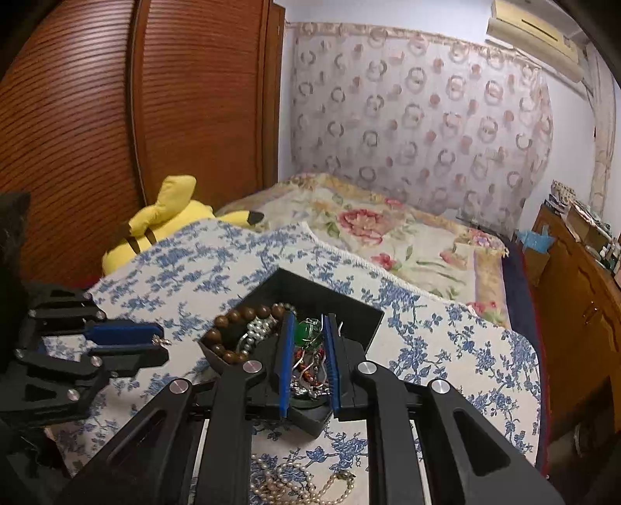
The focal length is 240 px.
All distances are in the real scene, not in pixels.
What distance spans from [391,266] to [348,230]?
27.1 cm

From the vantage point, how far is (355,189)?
1.356 m

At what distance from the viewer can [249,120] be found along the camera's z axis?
1062 millimetres

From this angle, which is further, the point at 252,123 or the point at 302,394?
the point at 252,123

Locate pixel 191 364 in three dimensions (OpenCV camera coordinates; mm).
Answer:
(-129, 112, 222)

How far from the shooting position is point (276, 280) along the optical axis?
0.272 metres

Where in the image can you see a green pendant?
(306, 333)

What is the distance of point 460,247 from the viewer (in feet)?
3.202

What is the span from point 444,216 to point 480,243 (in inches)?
35.95

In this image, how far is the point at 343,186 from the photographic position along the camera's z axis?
1360 millimetres

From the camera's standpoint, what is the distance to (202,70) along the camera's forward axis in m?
0.677

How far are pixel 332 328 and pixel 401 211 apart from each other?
1.246m

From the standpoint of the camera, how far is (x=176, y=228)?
0.606m

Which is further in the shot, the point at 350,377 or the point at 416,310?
the point at 416,310

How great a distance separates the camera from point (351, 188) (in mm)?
1357

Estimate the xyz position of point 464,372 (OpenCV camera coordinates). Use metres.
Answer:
(0.186, 0.132, 0.220)

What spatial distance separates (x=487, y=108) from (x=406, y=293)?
1895 mm

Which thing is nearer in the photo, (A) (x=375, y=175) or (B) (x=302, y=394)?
(B) (x=302, y=394)
